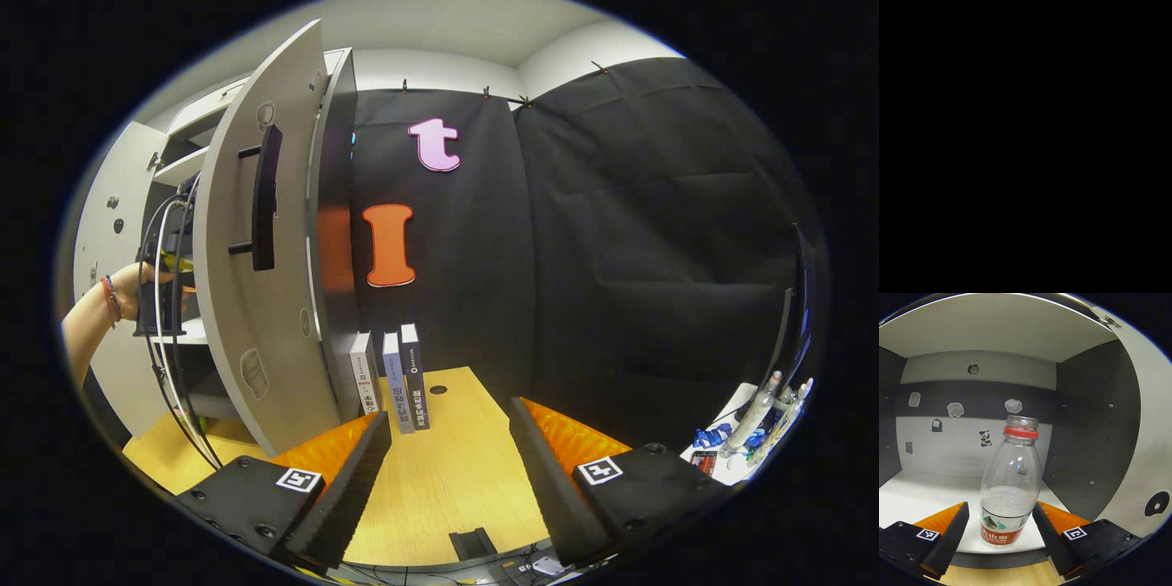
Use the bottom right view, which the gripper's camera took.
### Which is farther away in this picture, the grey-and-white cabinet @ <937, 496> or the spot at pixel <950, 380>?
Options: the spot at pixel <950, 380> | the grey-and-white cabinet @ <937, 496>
the spot at pixel <950, 380>

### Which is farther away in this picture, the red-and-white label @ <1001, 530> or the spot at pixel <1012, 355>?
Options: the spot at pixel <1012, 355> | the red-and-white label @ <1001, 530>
the spot at pixel <1012, 355>

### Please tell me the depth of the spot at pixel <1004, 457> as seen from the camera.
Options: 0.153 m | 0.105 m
0.105 m

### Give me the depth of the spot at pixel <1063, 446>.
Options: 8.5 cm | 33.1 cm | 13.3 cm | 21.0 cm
33.1 cm

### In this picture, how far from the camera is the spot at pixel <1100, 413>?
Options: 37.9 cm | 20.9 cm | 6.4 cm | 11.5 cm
20.9 cm

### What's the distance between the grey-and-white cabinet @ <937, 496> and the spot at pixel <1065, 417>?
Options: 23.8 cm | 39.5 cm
39.5 cm

